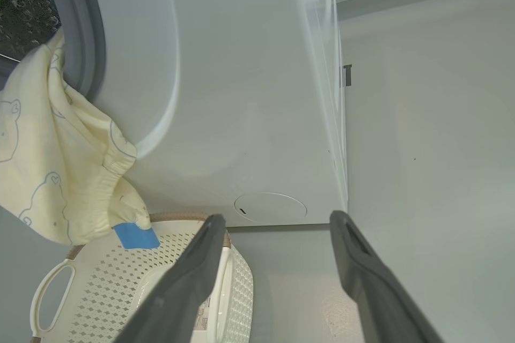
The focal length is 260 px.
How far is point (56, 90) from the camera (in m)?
0.240
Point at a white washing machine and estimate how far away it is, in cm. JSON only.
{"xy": [247, 128], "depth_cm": 24.8}
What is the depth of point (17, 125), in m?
0.232
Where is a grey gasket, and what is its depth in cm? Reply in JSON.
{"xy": [88, 42], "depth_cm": 21.4}
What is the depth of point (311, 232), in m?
0.435
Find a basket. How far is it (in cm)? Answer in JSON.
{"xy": [95, 316], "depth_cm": 42.1}
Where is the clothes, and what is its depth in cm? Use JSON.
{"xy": [53, 170], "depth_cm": 24.1}
